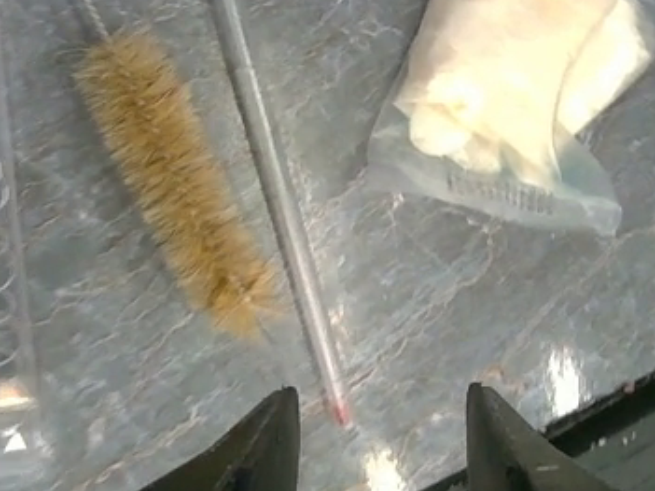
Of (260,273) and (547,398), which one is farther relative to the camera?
(547,398)

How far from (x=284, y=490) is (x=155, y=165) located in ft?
0.381

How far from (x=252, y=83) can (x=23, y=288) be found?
91 mm

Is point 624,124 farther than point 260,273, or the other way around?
point 624,124

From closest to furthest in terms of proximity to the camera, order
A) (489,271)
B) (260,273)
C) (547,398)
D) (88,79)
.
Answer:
(88,79)
(260,273)
(489,271)
(547,398)

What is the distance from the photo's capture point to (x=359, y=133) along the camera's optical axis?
0.815 feet

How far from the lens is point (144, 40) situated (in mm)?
205

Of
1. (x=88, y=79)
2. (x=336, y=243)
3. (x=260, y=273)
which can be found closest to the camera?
(x=88, y=79)

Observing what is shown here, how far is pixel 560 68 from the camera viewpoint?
0.799 feet

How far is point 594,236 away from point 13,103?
0.217 m

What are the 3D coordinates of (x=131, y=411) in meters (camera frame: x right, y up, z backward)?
(-0.064, -0.055, -0.243)

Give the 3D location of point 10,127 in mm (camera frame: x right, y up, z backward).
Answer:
(-86, 32, -210)

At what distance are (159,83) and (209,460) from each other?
0.428ft

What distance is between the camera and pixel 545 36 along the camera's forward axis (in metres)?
0.239

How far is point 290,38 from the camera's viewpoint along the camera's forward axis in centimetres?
23.2

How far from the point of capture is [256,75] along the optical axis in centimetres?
23.1

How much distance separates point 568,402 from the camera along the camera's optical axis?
31.7 centimetres

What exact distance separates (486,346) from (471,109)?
100 millimetres

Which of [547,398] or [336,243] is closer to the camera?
[336,243]

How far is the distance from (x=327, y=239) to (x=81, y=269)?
3.12 inches

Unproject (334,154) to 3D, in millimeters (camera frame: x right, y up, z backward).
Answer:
(3, 30, -247)

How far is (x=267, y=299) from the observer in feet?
0.768

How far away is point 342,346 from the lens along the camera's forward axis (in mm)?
266
